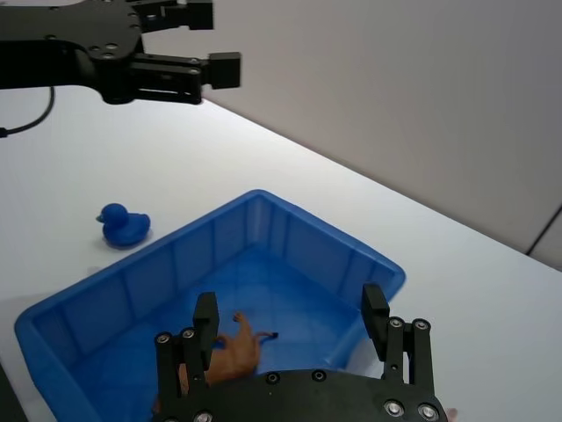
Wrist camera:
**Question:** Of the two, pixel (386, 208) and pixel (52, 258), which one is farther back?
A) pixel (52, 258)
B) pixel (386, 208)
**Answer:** B)

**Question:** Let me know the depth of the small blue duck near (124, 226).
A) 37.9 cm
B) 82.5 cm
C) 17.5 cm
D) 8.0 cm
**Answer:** A)

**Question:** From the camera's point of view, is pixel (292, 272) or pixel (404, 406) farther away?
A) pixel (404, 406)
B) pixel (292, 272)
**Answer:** B)

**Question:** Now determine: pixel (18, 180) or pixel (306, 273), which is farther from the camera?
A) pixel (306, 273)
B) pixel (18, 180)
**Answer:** B)

